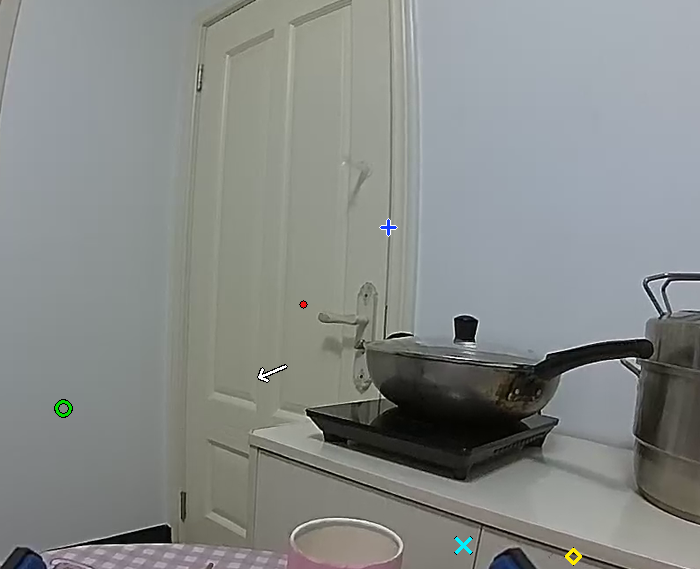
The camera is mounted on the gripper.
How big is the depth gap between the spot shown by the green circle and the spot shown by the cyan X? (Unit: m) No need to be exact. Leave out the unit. 1.0
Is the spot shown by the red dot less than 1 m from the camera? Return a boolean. false
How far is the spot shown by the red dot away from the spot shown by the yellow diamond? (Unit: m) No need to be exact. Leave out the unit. 1.1
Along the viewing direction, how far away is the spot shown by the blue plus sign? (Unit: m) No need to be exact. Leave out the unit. 1.3
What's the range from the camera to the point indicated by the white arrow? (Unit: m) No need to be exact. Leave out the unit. 1.5
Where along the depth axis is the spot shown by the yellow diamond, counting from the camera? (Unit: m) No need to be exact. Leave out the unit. 0.5
